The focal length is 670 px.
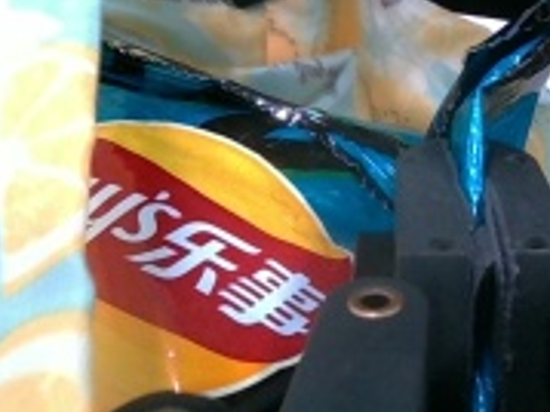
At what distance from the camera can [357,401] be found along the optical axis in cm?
6.0

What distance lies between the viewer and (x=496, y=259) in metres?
0.081

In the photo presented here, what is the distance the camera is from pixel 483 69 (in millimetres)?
104

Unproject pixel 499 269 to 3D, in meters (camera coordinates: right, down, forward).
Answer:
(0.028, 0.008, 0.079)

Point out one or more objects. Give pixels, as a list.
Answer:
- crisp packet (207, 247)

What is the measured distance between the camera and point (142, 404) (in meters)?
0.067

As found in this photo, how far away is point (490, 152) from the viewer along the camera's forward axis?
104 mm

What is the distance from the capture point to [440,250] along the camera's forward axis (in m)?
0.079

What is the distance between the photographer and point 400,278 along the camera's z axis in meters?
0.080

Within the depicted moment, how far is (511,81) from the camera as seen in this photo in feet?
0.336
